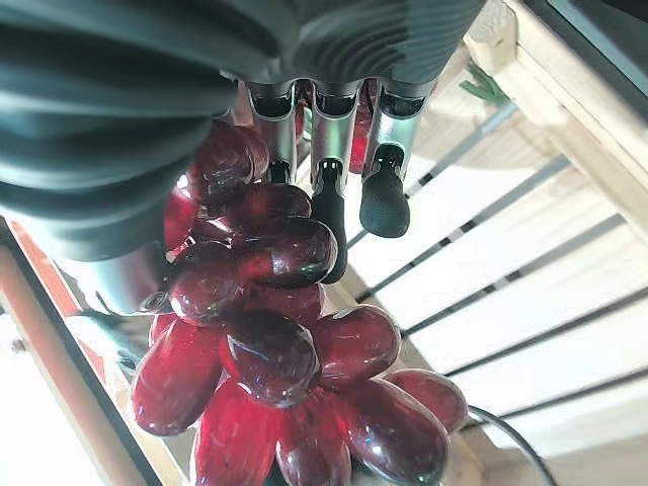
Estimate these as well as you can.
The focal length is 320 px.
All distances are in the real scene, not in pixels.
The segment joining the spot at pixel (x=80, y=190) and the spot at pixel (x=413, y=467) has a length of 0.091 m.
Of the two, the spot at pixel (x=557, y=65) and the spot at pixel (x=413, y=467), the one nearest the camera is the spot at pixel (x=413, y=467).
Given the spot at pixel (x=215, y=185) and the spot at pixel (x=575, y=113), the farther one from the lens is the spot at pixel (x=575, y=113).
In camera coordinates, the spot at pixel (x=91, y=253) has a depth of 0.062 m.
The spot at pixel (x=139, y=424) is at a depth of 0.081 m.
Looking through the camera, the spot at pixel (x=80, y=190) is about 0.050 m away.
